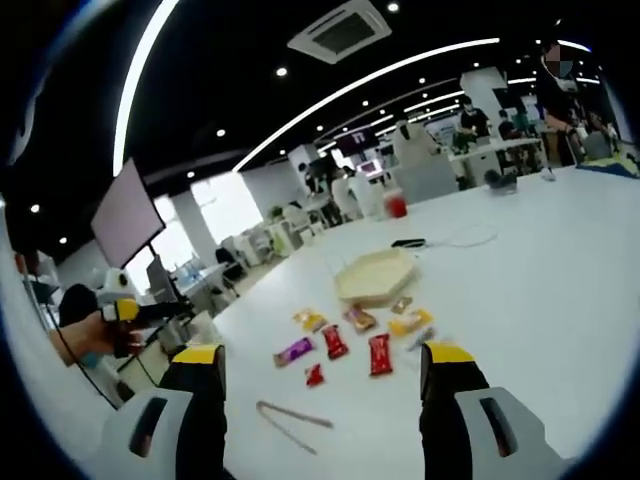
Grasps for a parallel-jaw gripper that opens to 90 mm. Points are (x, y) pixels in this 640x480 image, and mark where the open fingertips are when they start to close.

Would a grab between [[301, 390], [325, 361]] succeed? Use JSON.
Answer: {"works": false, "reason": "slips"}

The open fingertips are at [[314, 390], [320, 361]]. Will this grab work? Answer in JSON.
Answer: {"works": true}

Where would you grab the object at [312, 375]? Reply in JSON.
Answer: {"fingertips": [[315, 362], [315, 390]]}

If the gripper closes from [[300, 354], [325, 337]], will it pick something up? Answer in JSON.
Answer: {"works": false, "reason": "finger_hits_object"}

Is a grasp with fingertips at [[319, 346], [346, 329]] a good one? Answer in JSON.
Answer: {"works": true}

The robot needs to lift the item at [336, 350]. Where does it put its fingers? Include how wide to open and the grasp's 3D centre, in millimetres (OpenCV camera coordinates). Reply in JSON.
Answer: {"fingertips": [[322, 347], [345, 335]], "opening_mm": 49, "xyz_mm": [19, 174, 366]}

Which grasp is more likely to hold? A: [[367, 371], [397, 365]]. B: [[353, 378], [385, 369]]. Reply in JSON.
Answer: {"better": "A", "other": "finger_hits_object"}

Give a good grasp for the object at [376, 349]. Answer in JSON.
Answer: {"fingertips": [[365, 358], [396, 348]]}

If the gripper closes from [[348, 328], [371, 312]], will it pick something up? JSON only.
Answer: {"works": true}

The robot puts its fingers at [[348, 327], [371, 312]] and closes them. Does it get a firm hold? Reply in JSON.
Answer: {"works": true}

